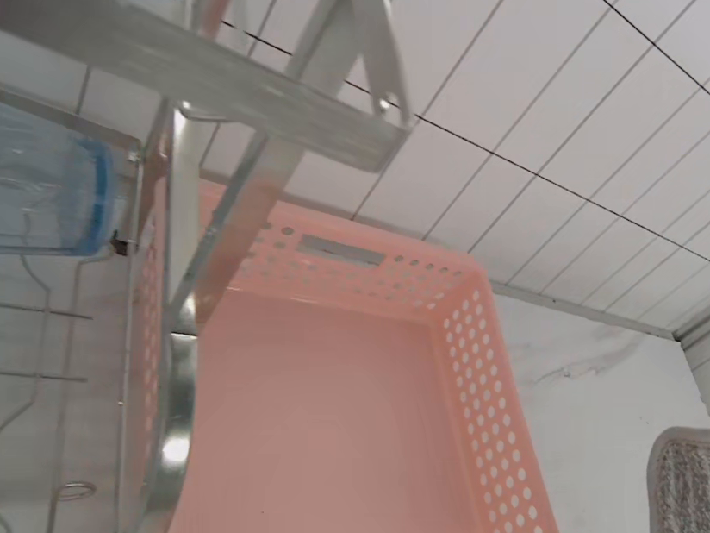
The surface at (101,383) is at a depth of 407 mm.
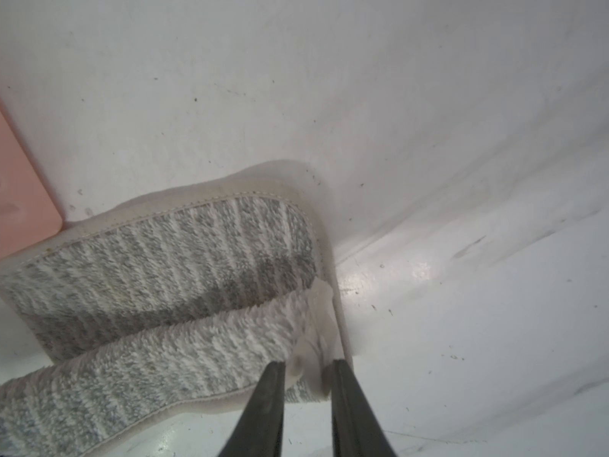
The surface at (394,245) is at a depth of 126 mm.
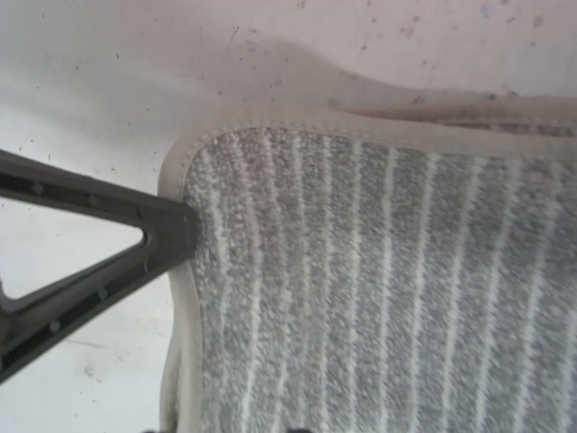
The surface at (296,390) is at a depth of 177 mm.
